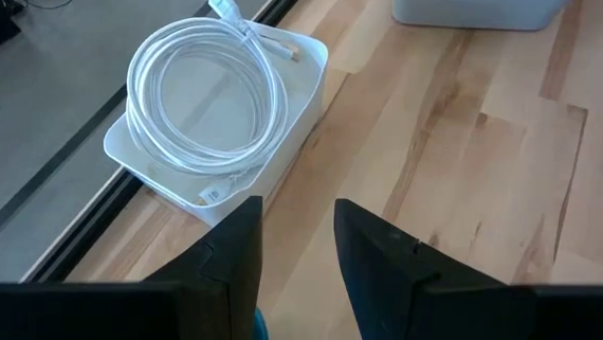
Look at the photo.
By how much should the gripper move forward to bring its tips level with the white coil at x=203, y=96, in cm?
29.6 cm

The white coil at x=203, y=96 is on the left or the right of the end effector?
left

